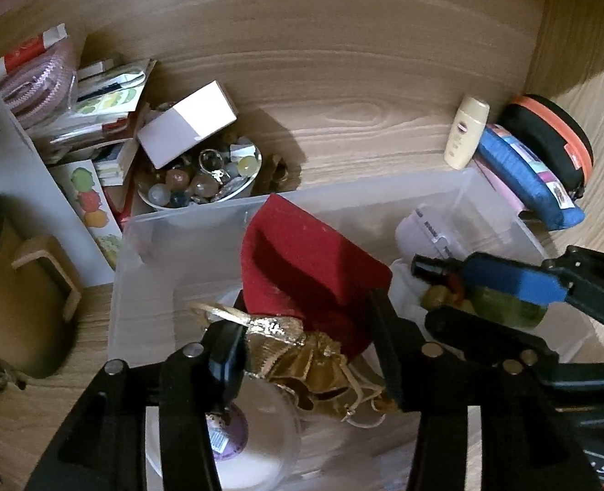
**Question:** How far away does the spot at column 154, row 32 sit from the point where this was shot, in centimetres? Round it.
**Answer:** 16

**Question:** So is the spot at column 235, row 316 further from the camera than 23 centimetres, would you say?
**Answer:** Nope

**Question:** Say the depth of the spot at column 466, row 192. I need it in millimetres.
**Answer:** 202

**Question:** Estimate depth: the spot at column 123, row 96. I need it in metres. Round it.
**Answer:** 0.13

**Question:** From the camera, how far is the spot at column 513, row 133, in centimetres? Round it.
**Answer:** 28

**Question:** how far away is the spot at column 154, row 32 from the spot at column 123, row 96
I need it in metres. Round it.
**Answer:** 0.09

